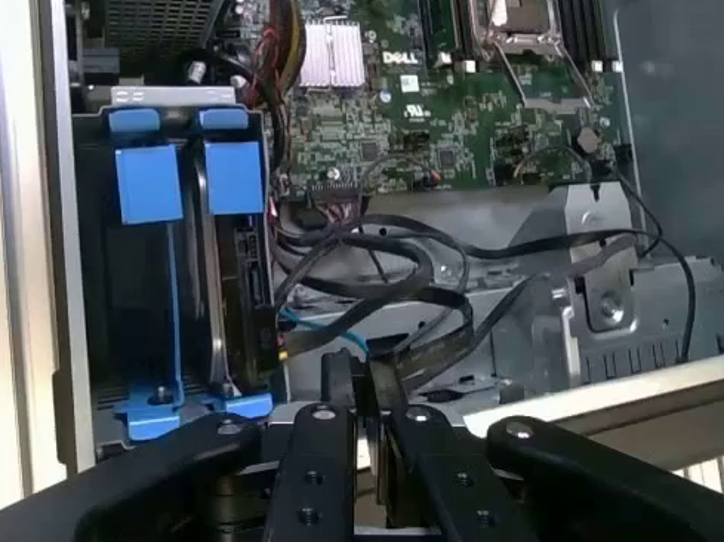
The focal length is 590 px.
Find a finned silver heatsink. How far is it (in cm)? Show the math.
Location: (335, 46)
Endpoints: (332, 21), (332, 86)
Size in pixels = 86 - 21 = 65 px
Physical size ~ 4.2 cm
Distance = focal length * physical size / size in pixels = 590 * 4.2 / 65 = 38.1 cm
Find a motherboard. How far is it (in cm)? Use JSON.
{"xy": [440, 79], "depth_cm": 40.5}
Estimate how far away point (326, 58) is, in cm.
37.2
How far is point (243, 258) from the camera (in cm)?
21.6
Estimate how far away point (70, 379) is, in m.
0.180
